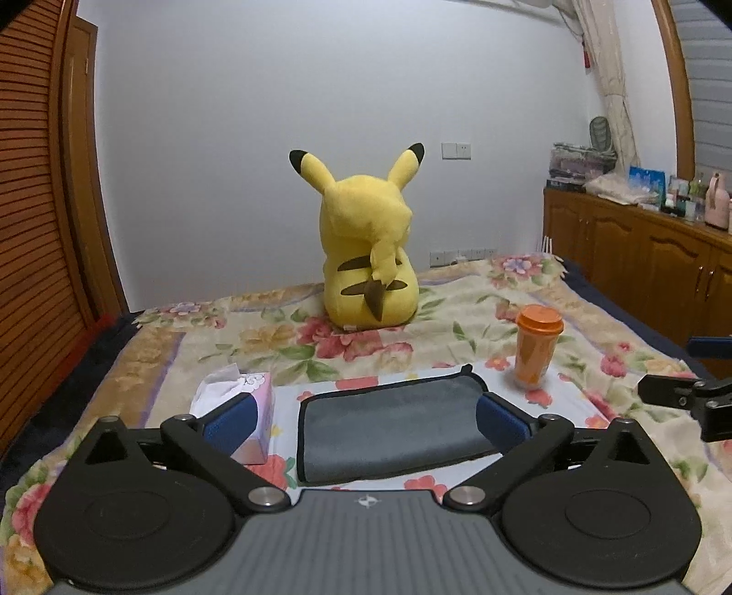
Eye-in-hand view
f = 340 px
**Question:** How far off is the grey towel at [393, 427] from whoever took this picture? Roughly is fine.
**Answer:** The depth is 0.48 m.

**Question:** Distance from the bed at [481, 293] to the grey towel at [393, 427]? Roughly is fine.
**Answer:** I'd say 0.62 m.

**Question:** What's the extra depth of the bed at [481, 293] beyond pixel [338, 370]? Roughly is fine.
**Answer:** About 0.28 m further away.

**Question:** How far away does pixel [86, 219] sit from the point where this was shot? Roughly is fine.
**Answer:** Somewhere near 1.27 m.

